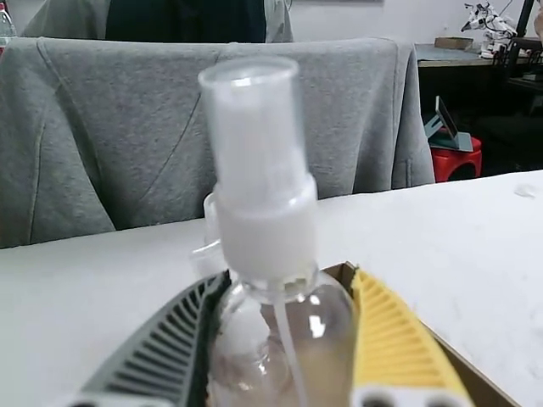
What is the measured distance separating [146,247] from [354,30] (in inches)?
74.37

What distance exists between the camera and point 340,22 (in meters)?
1.926

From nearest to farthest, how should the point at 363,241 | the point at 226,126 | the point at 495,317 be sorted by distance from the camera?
the point at 226,126
the point at 495,317
the point at 363,241

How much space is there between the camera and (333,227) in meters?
0.437

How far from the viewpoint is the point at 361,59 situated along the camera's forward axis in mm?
406

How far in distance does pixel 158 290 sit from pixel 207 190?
130 millimetres

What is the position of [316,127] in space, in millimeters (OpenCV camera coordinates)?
(48, -86, 428)

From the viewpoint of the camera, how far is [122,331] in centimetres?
30.7

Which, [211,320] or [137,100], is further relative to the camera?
[137,100]

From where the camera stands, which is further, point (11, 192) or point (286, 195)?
point (11, 192)

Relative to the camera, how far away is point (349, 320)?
10.4cm

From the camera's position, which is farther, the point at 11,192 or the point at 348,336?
the point at 11,192

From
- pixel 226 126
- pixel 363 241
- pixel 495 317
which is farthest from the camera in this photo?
pixel 363 241

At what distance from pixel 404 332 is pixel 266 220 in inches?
1.68

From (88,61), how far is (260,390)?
34.2 centimetres

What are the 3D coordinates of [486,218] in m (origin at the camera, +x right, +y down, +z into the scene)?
(0.249, 0.017, 0.448)

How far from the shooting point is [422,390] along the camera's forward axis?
0.076 m

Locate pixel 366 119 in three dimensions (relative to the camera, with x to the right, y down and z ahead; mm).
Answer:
(110, -100, 450)

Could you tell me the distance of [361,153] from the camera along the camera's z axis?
1.569 feet

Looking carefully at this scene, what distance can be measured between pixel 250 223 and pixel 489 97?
5.233 feet

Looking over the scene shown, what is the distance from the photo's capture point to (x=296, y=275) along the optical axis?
9.8 cm

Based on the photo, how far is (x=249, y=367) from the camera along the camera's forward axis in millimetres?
101
